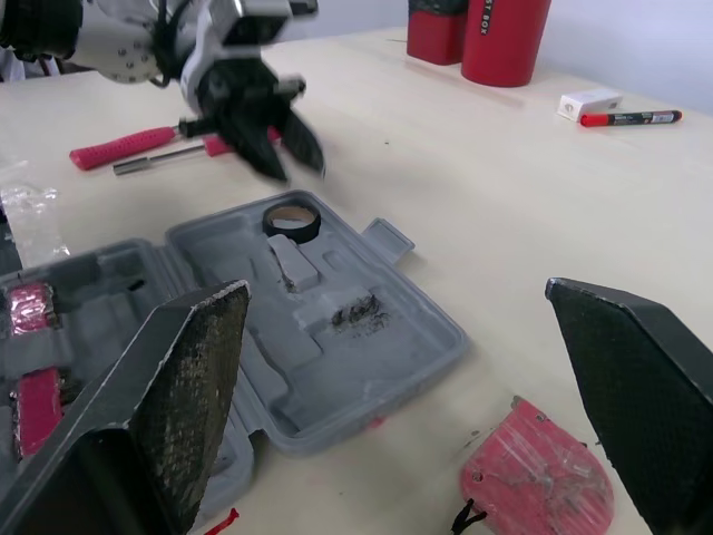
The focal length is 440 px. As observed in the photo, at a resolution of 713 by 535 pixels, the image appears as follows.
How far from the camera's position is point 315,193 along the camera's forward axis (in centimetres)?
39.6

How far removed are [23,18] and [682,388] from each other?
0.39 metres

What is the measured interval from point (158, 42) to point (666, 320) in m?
0.37

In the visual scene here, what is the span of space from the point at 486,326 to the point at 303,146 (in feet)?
0.63

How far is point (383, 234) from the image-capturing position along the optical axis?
31.9cm

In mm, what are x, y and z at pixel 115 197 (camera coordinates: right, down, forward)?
(-212, -60, 385)

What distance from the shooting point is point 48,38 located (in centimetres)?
30.0

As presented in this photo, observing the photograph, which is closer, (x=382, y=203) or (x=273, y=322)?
(x=273, y=322)

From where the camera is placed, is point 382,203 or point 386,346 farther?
point 382,203

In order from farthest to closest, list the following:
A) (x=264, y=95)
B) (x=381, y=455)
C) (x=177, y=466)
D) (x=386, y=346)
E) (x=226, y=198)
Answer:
(x=226, y=198) > (x=264, y=95) > (x=386, y=346) > (x=381, y=455) > (x=177, y=466)

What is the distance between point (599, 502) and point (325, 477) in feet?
0.39

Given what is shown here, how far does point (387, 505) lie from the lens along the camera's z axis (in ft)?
0.63

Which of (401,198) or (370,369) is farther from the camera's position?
(401,198)

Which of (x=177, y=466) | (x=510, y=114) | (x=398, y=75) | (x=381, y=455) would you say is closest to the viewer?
(x=177, y=466)

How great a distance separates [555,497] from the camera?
187 millimetres

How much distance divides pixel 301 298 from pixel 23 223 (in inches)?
9.88

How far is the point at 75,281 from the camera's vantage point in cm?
28.3

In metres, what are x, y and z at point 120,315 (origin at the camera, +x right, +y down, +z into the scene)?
(-0.143, 0.030, 0.266)

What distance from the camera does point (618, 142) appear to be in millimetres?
520

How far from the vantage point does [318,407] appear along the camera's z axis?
0.22 meters

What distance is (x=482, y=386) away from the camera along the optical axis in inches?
9.51

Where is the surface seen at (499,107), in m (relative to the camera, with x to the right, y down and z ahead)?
(0.196, -0.217, 0.596)

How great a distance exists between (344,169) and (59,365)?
0.952 feet
